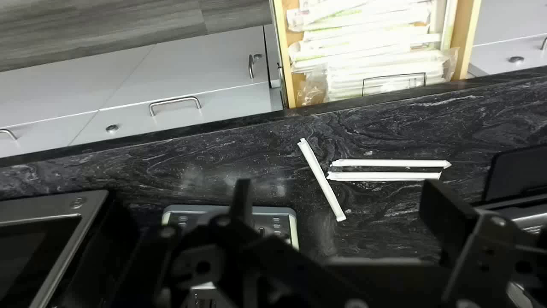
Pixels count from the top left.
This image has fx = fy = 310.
What margin of depth does the point at (x=205, y=16) have over the loose sticks at (x=389, y=162)? Tell me briefly.
661 millimetres.

Work out how far the bag at (x=317, y=83) is from the camera's viewpoint. Tell me briefly.
Depth: 626 millimetres.

Given 1000 millimetres, is the countertop at (x=385, y=124) nearer the camera than that? True or false?
True

